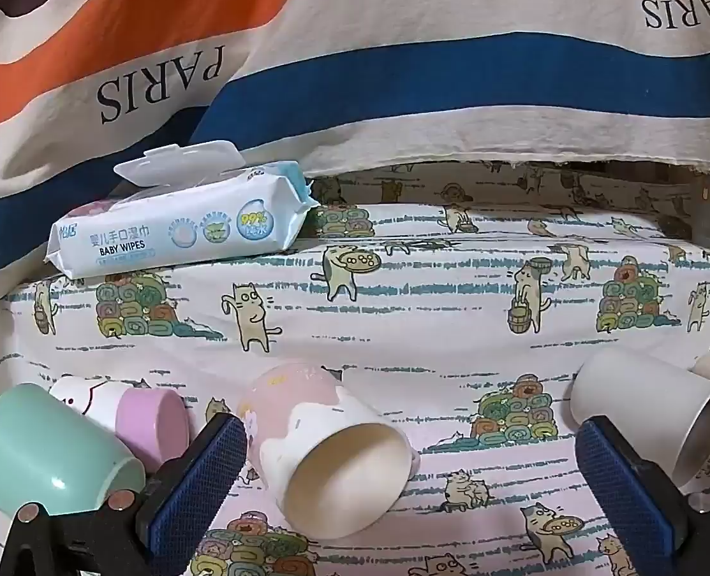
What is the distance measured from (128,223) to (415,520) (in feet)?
0.881

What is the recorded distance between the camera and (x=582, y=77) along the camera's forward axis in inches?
9.89

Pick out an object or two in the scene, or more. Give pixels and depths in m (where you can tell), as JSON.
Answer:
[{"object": "small pink-lidded cup", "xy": [149, 426], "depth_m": 0.231}, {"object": "mint cup", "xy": [50, 455]}, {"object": "hanging striped cloth", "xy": [411, 37], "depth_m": 0.274}, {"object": "pink-and-white mug", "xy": [325, 452]}, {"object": "baby wipes pack", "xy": [181, 225], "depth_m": 0.241}]

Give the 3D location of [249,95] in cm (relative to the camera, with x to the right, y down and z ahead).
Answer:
(-9.3, -16.1, 29.4)

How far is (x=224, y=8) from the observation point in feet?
0.868

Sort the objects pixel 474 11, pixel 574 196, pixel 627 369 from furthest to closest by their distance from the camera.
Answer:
1. pixel 574 196
2. pixel 474 11
3. pixel 627 369

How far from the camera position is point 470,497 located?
0.726 feet

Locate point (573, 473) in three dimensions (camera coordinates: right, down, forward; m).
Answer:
(0.152, 0.134, 0.225)

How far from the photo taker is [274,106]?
0.980 feet

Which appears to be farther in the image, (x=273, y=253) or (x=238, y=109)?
(x=238, y=109)

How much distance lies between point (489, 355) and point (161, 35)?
0.363 m

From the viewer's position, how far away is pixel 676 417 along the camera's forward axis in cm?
16.8

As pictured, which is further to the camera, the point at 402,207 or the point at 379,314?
the point at 402,207

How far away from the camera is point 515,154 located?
279 millimetres

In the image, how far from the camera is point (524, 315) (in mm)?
264

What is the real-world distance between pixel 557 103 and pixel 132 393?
1.299 feet

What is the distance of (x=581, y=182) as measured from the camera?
39.9cm

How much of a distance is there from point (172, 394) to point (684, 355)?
0.457 m
